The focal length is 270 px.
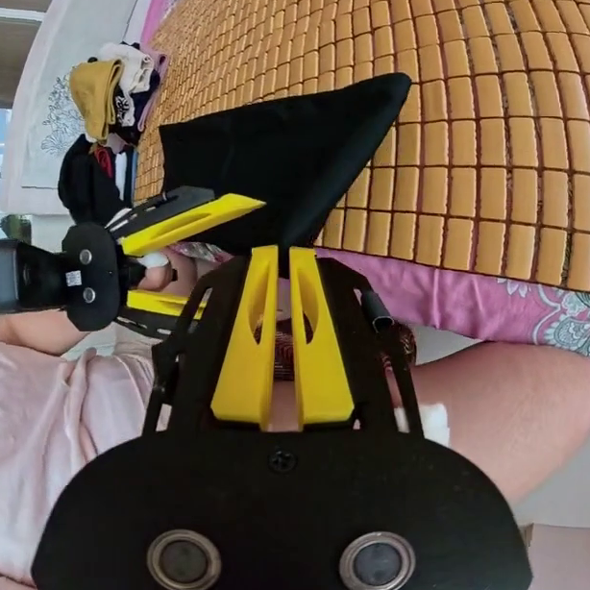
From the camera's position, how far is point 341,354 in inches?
2.97

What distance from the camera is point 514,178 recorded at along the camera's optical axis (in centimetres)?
14.0

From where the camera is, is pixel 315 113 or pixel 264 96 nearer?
pixel 315 113

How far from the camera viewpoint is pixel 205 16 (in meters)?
0.38

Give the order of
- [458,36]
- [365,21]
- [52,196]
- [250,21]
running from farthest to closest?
1. [52,196]
2. [250,21]
3. [365,21]
4. [458,36]

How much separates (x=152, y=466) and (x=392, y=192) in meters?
0.23

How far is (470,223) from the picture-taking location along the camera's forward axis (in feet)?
0.56

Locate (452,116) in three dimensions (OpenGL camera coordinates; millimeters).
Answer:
(128, 134, -160)

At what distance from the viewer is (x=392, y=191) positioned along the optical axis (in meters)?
0.21

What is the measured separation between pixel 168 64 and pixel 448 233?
2.747ft

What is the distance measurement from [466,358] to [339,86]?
0.29m

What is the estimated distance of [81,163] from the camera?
60.2cm

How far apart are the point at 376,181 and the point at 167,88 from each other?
0.70 meters

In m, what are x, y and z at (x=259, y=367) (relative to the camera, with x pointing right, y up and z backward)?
(-0.009, -0.020, -0.073)

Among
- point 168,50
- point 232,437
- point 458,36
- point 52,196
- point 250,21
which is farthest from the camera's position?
point 52,196

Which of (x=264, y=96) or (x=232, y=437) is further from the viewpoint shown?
(x=264, y=96)

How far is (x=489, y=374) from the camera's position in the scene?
172 millimetres

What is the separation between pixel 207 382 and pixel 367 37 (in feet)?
1.05

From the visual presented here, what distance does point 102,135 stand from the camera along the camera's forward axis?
57.3 cm

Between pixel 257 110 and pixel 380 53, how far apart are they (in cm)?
15.8

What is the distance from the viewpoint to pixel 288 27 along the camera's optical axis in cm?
24.6

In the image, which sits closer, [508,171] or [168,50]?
[508,171]

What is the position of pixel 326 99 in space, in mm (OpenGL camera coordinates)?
(33, 191, -219)
